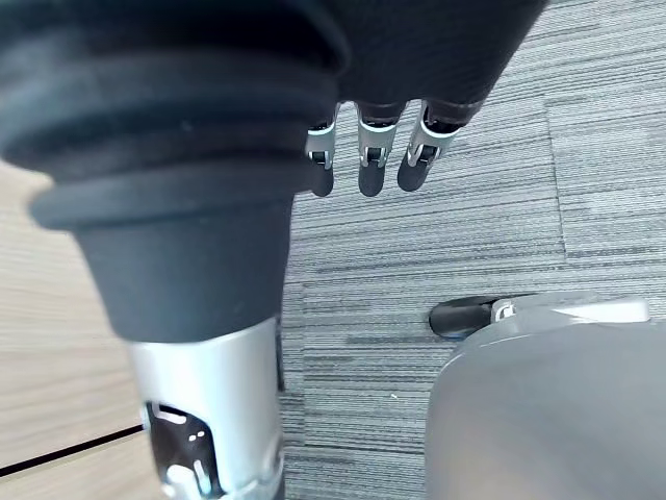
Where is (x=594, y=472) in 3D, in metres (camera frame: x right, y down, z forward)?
(0.079, 0.061, 0.089)

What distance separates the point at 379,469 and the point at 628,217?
59.8 centimetres

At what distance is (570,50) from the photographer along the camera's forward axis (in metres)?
0.559

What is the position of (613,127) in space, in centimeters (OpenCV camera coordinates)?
(49.4, -23.2, 52.2)

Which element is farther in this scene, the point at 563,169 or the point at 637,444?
the point at 563,169

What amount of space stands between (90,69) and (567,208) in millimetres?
666

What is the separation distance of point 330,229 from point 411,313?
235 mm

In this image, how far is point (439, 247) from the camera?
22.99 inches

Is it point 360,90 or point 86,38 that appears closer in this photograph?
point 86,38

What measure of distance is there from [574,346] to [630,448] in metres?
0.053

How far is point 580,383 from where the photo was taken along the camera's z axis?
0.116 m

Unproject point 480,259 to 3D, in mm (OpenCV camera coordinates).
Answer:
(280, -7, 559)

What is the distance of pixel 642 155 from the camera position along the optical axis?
1.648 ft

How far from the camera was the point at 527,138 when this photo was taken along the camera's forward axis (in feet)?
1.848

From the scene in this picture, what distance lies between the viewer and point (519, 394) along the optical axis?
0.409 ft

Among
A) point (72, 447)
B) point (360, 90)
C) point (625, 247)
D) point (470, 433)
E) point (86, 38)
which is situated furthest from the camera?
point (625, 247)

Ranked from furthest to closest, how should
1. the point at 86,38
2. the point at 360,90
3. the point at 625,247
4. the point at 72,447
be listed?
the point at 625,247 > the point at 72,447 > the point at 360,90 > the point at 86,38

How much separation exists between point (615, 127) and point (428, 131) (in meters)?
0.613

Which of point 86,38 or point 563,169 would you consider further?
point 563,169

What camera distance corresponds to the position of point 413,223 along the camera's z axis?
60.6 cm

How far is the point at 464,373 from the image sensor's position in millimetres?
152

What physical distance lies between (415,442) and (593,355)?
1.647ft

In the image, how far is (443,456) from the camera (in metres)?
0.127
